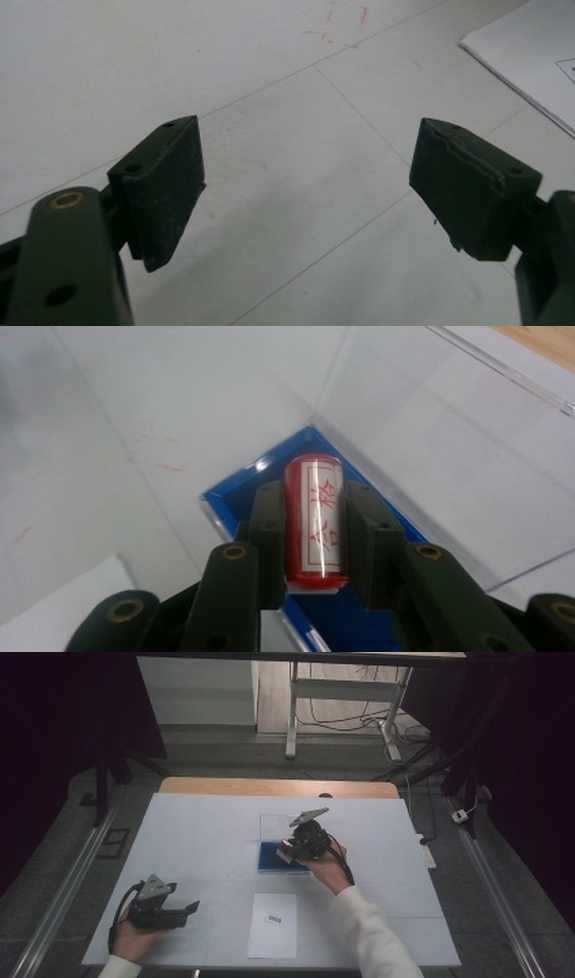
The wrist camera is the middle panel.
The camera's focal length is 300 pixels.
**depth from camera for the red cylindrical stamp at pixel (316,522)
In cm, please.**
About 9.0 centimetres.

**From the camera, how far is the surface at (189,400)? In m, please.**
About 0.231 metres.

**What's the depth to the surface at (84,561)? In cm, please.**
About 17.9 centimetres.

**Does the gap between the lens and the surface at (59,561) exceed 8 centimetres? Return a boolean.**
True

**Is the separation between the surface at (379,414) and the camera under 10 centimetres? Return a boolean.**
False

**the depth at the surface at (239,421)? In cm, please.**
About 21.9 centimetres.

